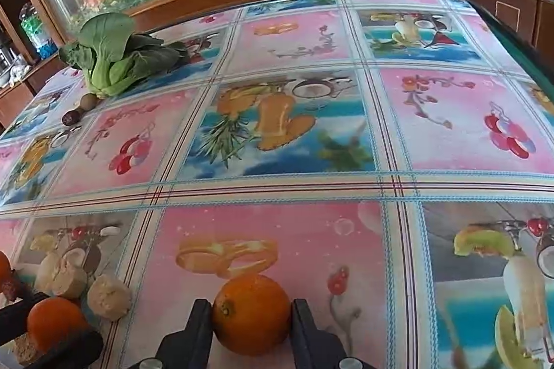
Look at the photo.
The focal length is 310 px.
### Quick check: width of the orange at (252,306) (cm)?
Something like 2.8 cm.

